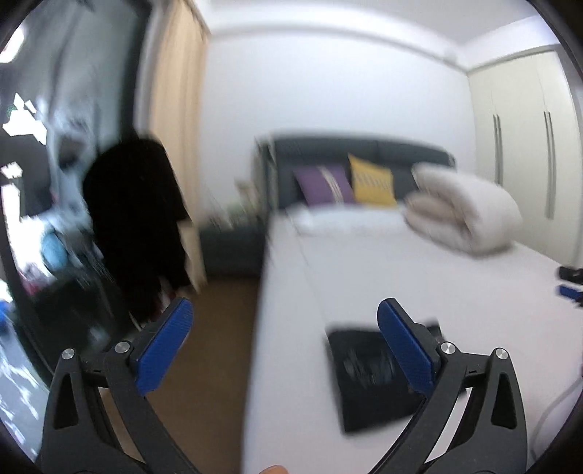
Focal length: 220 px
Prompt: Compared with the surface at (x=165, y=182), is the surface at (x=161, y=407) closer to the camera?
Response: Yep

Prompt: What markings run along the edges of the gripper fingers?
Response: Rows of small round screw heads

Prompt: Which of these is closer to the viewer: the surface at (x=422, y=357) or the bed at (x=419, y=255)?
Response: The surface at (x=422, y=357), it seems.

Prompt: depth check: the surface at (x=350, y=354) vs the surface at (x=402, y=206), which is farther
Response: Probably the surface at (x=402, y=206).

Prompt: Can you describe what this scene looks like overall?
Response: This is a blurry view of a bedroom with white walls and a large bed covered in white bedding. Pillows rest near a dark headboard, and pale cabinet doors with long handles are on the right. Two gripper fingers with blue pads reach in from the bottom, and there are dark objects on the left.

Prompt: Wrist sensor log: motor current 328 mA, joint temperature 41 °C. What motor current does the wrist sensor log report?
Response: 328 mA

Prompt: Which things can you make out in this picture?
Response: I can see a bed, pillows, bunched-up white bedding, a dark item on the bed, a curtain, pale cabinet doors and two gripper fingers.

